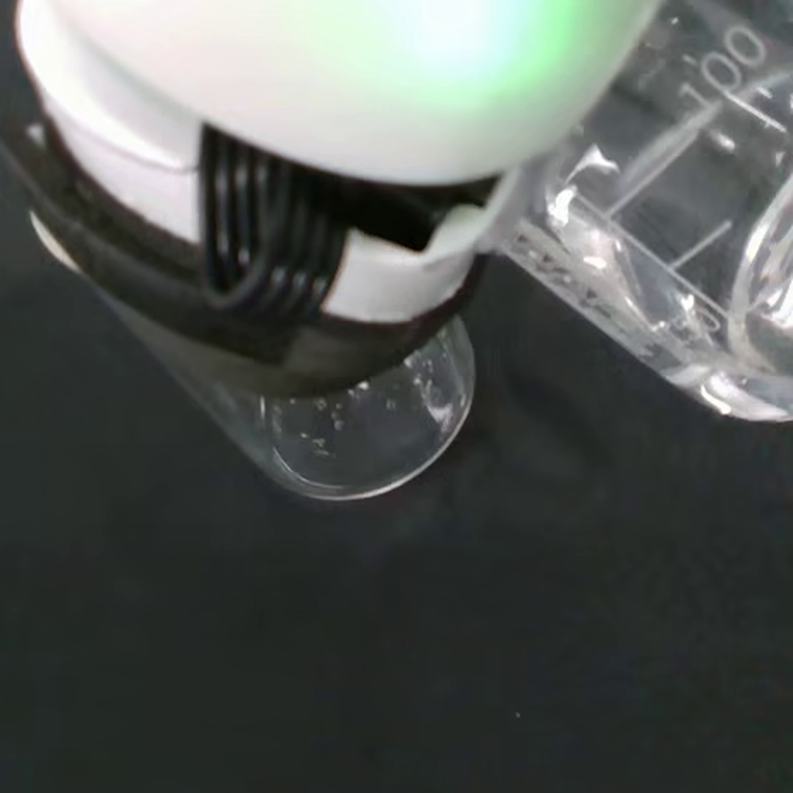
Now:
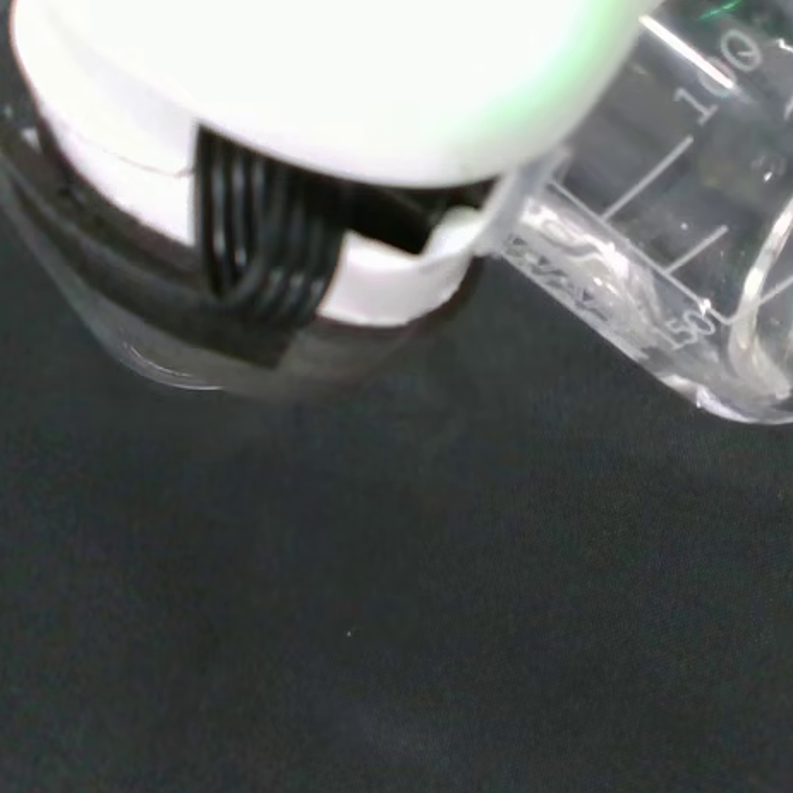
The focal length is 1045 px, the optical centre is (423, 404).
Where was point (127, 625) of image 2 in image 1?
[301, 720]
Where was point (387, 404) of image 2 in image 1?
[523, 475]
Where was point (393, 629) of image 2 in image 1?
[557, 694]
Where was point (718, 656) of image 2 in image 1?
out of view
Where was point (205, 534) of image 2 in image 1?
[364, 624]
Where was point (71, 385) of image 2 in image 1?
[235, 506]
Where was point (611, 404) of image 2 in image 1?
[753, 438]
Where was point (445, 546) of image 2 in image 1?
[599, 604]
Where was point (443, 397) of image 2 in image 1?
[578, 459]
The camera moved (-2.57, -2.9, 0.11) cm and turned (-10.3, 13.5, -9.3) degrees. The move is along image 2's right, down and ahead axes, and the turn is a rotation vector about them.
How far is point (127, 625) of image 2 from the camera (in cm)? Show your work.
Same point in image 1: (301, 720)
Lens distortion: small
Corrected for the turn = (301, 720) rotated by (10.3, -13.5, 9.3) degrees = (12, 492)
Parallax in y = 492 − 625 = -133 px
Pixels from centre = 492 − 404 = 88 px
Depth = (focal length × move down − pixels from centre × move ahead) / parallax = (1045 × (-2.9) − 88 × 0.11) / (-133) = (-3030.5 − 9.68) / (-133) = -3040.18 / (-133) = 22.9 cm
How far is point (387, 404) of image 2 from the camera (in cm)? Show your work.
Same point in image 1: (523, 475)
Lens distortion: small
Corrected for the turn = (523, 475) rotated by (10.3, -13.5, 9.3) degrees = (278, 282)
Parallax in y = 282 − 404 = -122 px
Pixels from centre = 282 − 404 = -122 px
Depth = (focal length × move down − pixels from centre × move ahead) / parallax = (1045 × (-2.9) − (-122) × 0.11) / (-122) = (-3030.5 − (-13.42)) / (-122) = -3017.08 / (-122) = 24.7 cm
